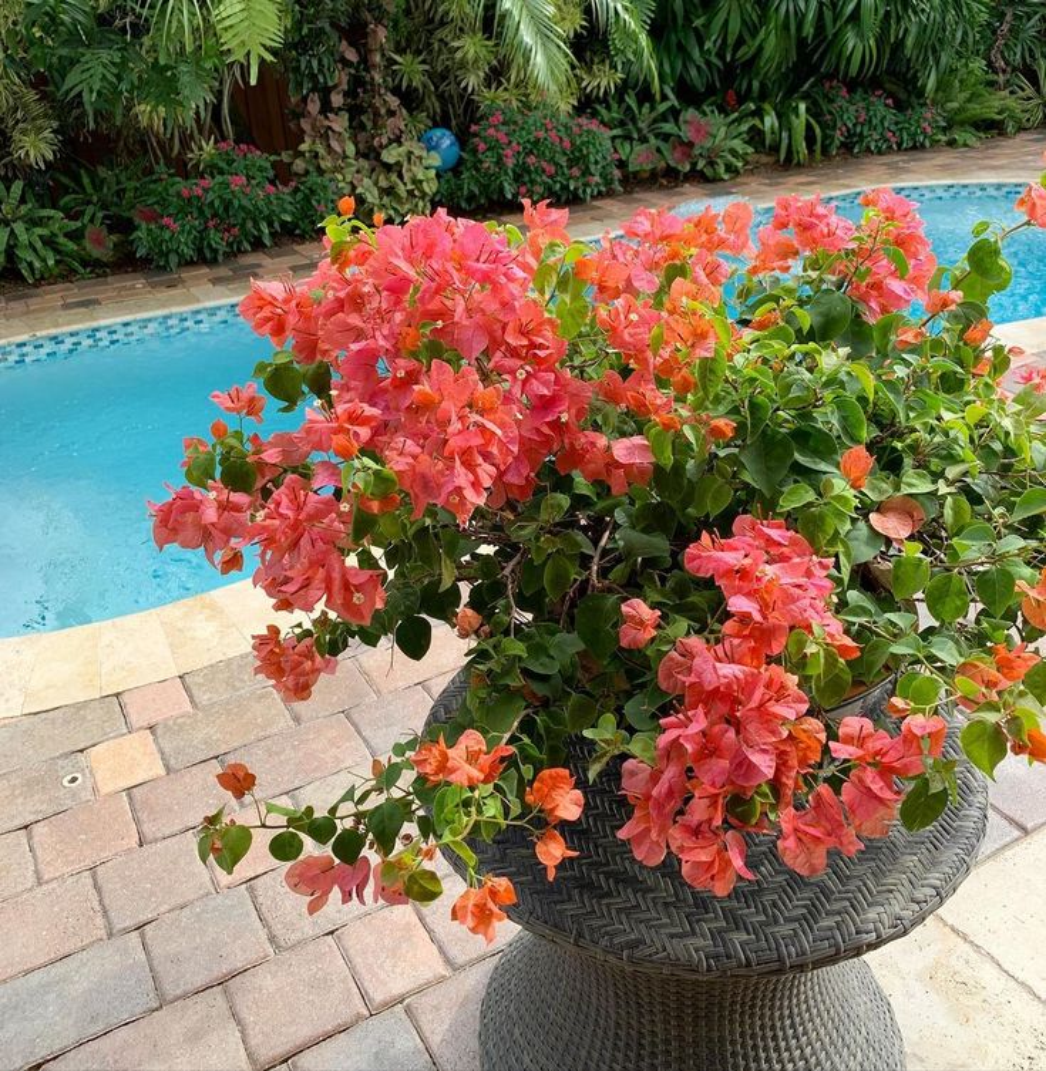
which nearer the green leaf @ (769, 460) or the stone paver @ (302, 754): the green leaf
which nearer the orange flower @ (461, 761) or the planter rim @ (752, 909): the orange flower
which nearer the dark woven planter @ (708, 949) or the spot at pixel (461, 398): the spot at pixel (461, 398)
